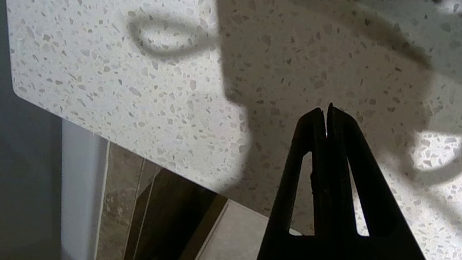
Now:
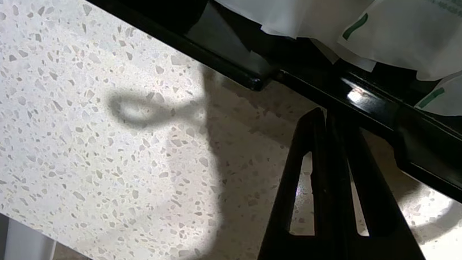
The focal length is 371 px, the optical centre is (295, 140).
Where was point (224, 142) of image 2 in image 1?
[289, 13]
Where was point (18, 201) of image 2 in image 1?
[76, 102]
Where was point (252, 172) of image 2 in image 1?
[319, 48]
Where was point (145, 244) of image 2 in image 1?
[205, 141]
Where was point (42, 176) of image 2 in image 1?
[97, 72]
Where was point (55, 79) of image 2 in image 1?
out of view
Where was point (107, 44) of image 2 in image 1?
out of view
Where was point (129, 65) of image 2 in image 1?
out of view
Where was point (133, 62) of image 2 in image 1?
out of view
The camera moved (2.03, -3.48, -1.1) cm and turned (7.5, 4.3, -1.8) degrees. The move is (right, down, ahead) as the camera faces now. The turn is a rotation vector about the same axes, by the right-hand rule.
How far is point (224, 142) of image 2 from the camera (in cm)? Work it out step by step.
Same point in image 1: (289, 13)
Lens distortion: small
With the camera's turn undone = (289, 13) rotated by (-7.5, -4.3, 1.8) degrees = (265, 64)
Disparity in y = 64 - 142 = -78 px
Pixels from centre = 64 - 140 = -76 px
Depth = (focal length * move down - pixels from centre * move ahead) / disparity = (371 * (-3.48) - (-76) * (-1.1)) / (-78) = (-1291.08 - 83.6) / (-78) = -1374.68 / (-78) = 17.6 cm
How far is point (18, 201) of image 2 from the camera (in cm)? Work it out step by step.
Same point in image 1: (76, 102)
Lens distortion: small
With the camera's turn undone = (76, 102) rotated by (-7.5, -4.3, 1.8) degrees = (39, 142)
Disparity in y = 142 - 201 = -59 px
Pixels from centre = 142 - 140 = 2 px
Depth = (focal length * move down - pixels from centre * move ahead) / disparity = (371 * (-3.48) - 2 * (-1.1)) / (-59) = (-1291.08 - (-2.2)) / (-59) = -1288.88 / (-59) = 21.8 cm
